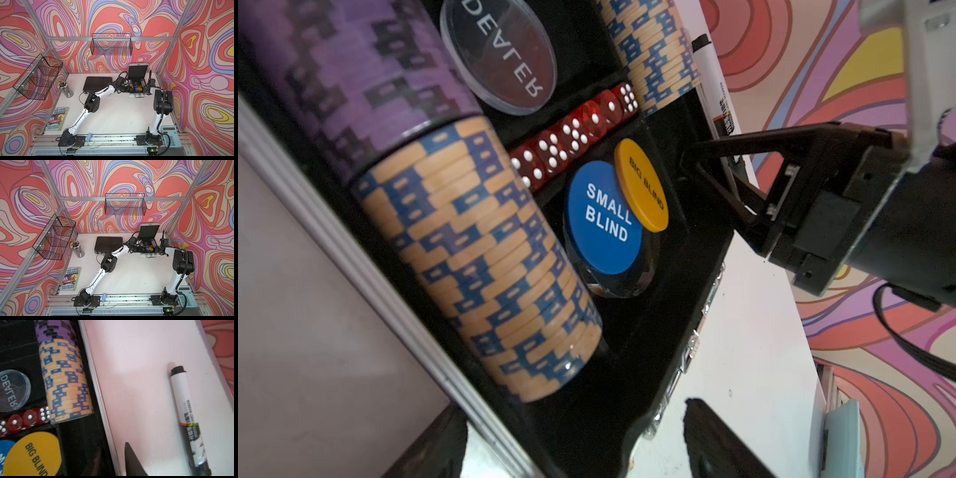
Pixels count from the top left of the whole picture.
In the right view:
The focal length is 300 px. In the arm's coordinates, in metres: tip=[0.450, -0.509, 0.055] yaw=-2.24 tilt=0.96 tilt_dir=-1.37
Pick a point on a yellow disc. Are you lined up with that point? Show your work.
Yellow disc: pixel (643, 186)
Spot straight below the gripper: (517, 400)
Gap right in the picture ≈ 0.055 m
Gap up in the picture ≈ 0.092 m
Picture right, in the arm's axes = (cos(yaw), sin(yaw)) = (cos(-2.24), sin(-2.24)) = (-0.620, -0.784)
Picture up, in the arm's axes = (-sin(yaw), cos(yaw)) = (0.784, -0.620)
Move = gap right × picture right + gap up × picture up = 0.055 × (-0.620, -0.784) + 0.092 × (0.784, -0.620) = (0.038, -0.100) m
New position = tip + move = (0.450, -0.509) + (0.038, -0.100) = (0.488, -0.609) m
Distance to move = √(0.038² + (-0.100)²) = 0.107 m
Lined up (within 0.02 m)? 0.107 ≥ 0.02, so no
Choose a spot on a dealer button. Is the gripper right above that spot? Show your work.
Dealer button: pixel (498, 52)
Spot straight below the gripper: (517, 400)
Gap right in the picture ≈ -0.023 m
Gap up in the picture ≈ 0.124 m
Picture right, in the arm's axes = (cos(yaw), sin(yaw)) = (cos(-2.24), sin(-2.24)) = (-0.620, -0.784)
Picture up, in the arm's axes = (-sin(yaw), cos(yaw)) = (0.784, -0.620)
Move = gap right × picture right + gap up × picture up = -0.023 × (-0.620, -0.784) + 0.124 × (0.784, -0.620) = (0.111, -0.059) m
New position = tip + move = (0.450, -0.509) + (0.111, -0.059) = (0.561, -0.568) m
Distance to move = √(0.111² + (-0.059)²) = 0.126 m
Lined up (within 0.02 m)? 0.126 ≥ 0.02, so no
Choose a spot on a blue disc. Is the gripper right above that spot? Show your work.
Blue disc: pixel (604, 220)
Spot straight below the gripper: (517, 400)
Gap right in the picture ≈ 0.029 m
Gap up in the picture ≈ 0.070 m
Picture right, in the arm's axes = (cos(yaw), sin(yaw)) = (cos(-2.24), sin(-2.24)) = (-0.620, -0.784)
Picture up, in the arm's axes = (-sin(yaw), cos(yaw)) = (0.784, -0.620)
Move = gap right × picture right + gap up × picture up = 0.029 × (-0.620, -0.784) + 0.070 × (0.784, -0.620) = (0.037, -0.066) m
New position = tip + move = (0.450, -0.509) + (0.037, -0.066) = (0.487, -0.575) m
Distance to move = √(0.037² + (-0.066)²) = 0.076 m
Lined up (within 0.02 m)? 0.076 ≥ 0.02, so no
